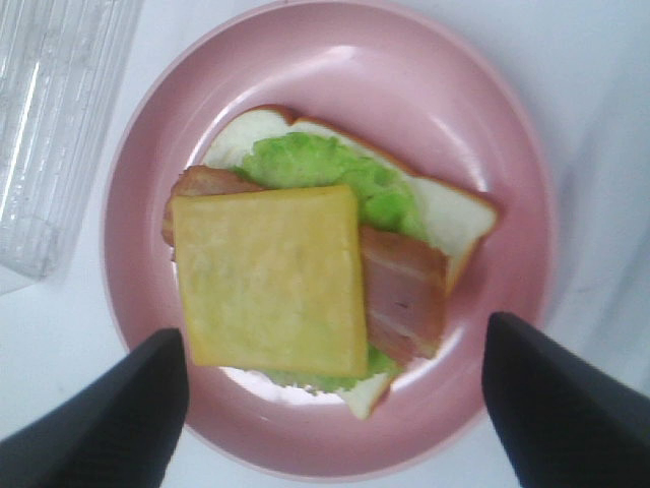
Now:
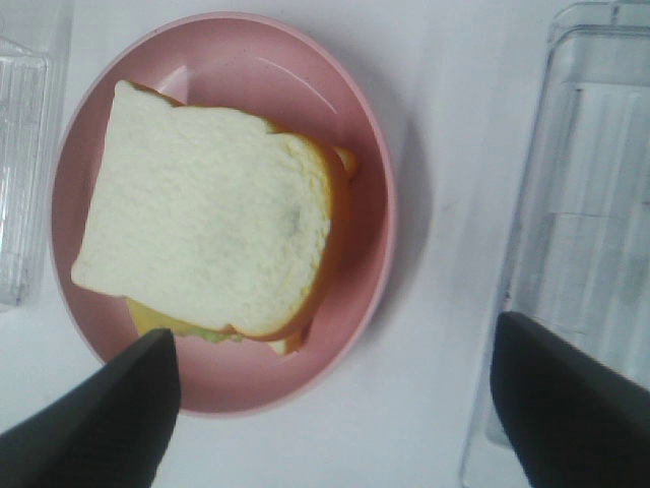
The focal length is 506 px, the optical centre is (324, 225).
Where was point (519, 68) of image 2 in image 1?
out of view
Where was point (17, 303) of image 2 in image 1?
[40, 278]
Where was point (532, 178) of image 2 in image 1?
out of view
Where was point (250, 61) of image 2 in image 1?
[384, 67]
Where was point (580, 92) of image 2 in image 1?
out of view
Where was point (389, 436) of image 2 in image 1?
out of view
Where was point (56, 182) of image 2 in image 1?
[120, 161]
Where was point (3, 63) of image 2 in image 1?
out of view
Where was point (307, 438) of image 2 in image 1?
out of view
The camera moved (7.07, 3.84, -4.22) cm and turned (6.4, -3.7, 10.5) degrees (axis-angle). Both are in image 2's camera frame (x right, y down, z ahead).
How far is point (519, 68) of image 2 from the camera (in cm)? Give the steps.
Same point in image 1: out of view, so can't triangulate
Depth by eye ~ 23.7 cm
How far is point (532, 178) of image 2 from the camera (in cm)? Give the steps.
Same point in image 1: out of view, so can't triangulate
Depth by eye ~ 23.7 cm
